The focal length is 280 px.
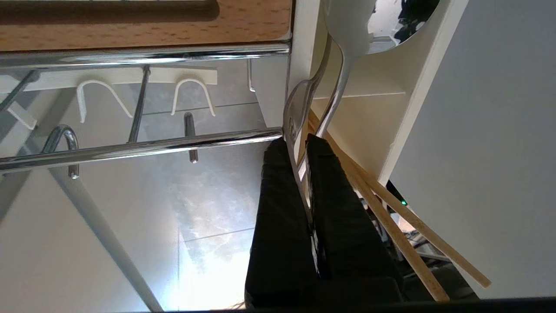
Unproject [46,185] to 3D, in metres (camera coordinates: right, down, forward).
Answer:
(-0.259, 0.027, 0.315)

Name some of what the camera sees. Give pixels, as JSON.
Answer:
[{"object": "spoon", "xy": [336, 93]}, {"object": "white utensil cup", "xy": [390, 100]}, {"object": "pull-out dish rack", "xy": [138, 148]}]

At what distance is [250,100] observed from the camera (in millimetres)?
814

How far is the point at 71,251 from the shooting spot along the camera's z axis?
13.48 inches

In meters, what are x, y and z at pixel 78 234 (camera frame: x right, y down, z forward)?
(-0.256, 0.093, 0.362)

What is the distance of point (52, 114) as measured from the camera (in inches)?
13.73

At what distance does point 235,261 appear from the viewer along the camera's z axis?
135.6 cm

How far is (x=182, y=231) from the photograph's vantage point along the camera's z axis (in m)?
1.108

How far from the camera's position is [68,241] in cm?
33.8

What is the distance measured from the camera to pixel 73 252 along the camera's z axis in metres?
0.344

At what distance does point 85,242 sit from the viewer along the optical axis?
377 millimetres
